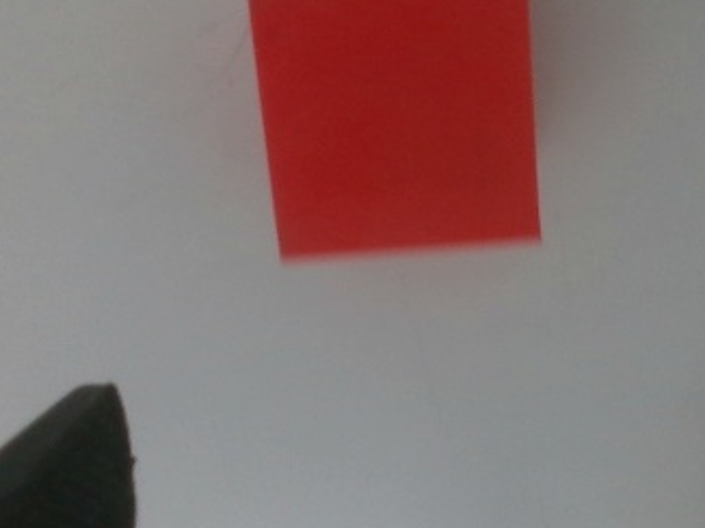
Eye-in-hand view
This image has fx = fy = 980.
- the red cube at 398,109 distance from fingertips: 7.1 cm
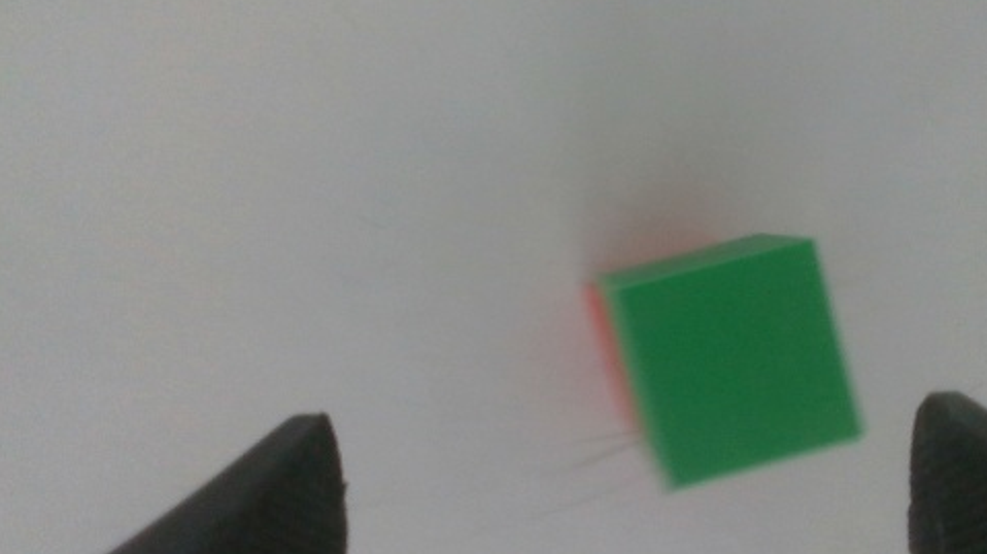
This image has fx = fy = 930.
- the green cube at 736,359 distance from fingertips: 9.2 cm
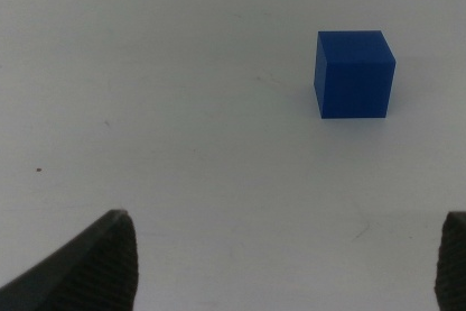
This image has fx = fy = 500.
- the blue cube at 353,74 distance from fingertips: 27.1 cm
